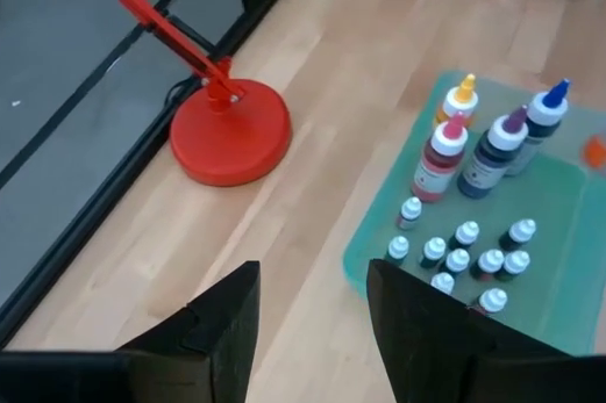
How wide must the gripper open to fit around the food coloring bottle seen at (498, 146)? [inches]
Around 1.3 in.
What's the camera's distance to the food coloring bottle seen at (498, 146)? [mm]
Around 326 mm.
